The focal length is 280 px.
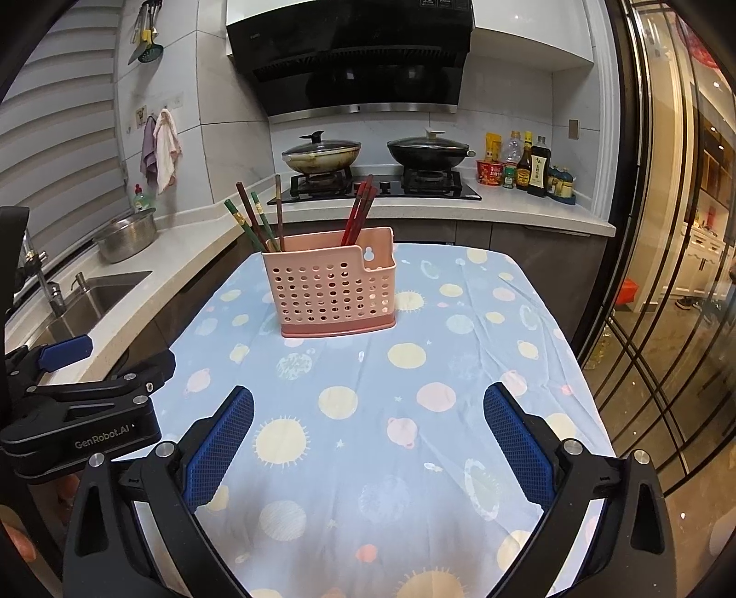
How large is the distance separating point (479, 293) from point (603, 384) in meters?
0.964

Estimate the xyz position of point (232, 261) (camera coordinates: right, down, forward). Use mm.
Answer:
(-417, -147, 790)

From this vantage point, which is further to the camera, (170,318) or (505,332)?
(170,318)

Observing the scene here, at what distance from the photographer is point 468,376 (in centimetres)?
36.1

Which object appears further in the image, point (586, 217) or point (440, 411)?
point (586, 217)

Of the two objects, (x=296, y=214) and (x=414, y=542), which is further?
(x=296, y=214)

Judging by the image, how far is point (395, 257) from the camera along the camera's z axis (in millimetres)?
631

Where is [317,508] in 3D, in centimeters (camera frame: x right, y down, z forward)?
(-5.1, 19.7, 22.8)

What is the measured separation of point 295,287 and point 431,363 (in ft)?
0.692

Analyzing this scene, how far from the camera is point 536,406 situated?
30.8 cm

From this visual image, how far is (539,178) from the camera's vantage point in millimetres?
945

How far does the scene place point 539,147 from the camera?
0.879m

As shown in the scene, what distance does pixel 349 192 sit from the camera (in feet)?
3.169

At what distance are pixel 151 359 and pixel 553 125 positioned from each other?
1.673 meters

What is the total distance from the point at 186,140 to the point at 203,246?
0.456 m

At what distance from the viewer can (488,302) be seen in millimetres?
494

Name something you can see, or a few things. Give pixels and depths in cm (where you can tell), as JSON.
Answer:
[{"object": "blue planet-print tablecloth", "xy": [368, 376], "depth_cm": 37.1}, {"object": "pink perforated utensil holder", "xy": [331, 287], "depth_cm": 37.0}, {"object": "glass door", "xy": [666, 275]}]

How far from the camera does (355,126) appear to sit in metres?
1.160
